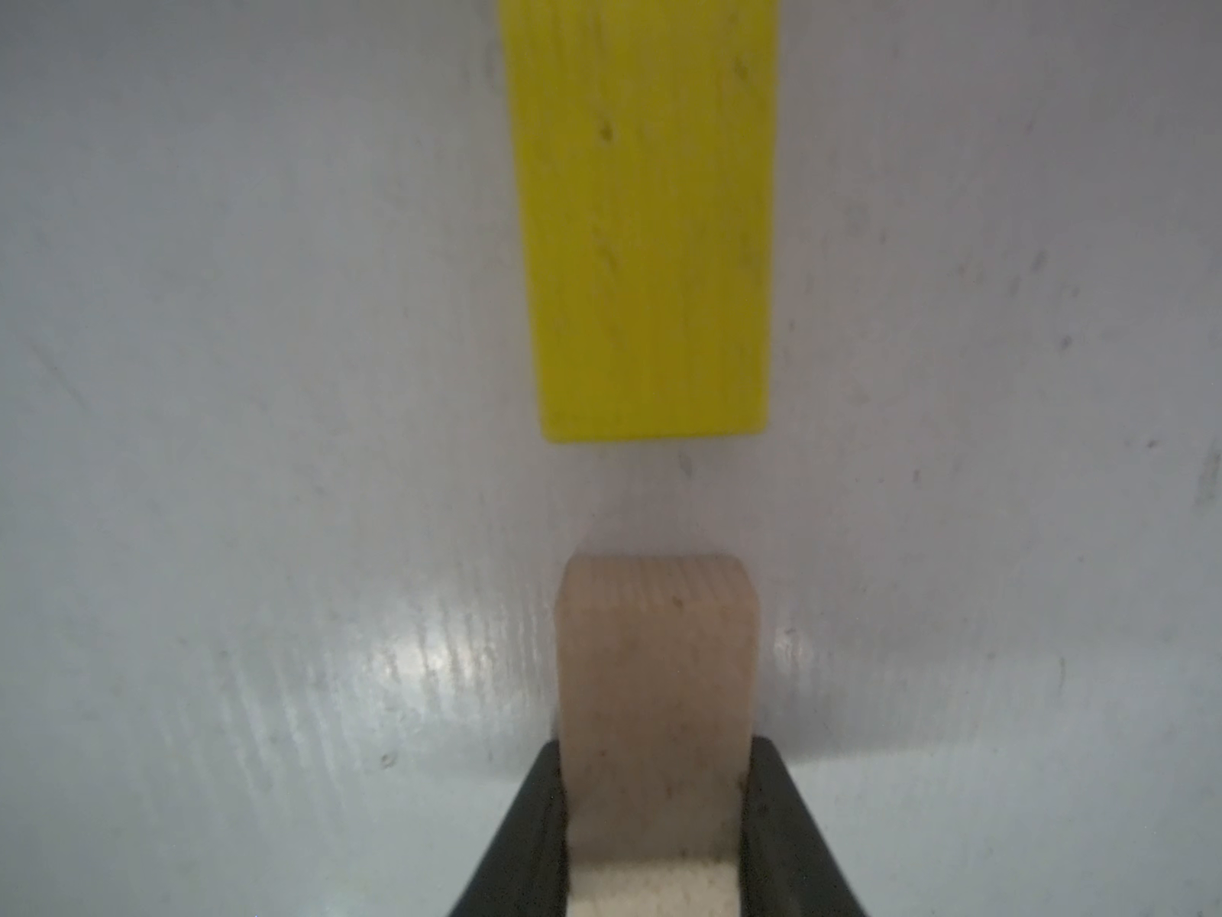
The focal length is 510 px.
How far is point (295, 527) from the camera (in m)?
0.079
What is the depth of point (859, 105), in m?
0.066
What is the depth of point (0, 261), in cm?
6.7
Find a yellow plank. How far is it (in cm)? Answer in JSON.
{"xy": [652, 222], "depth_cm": 6.0}
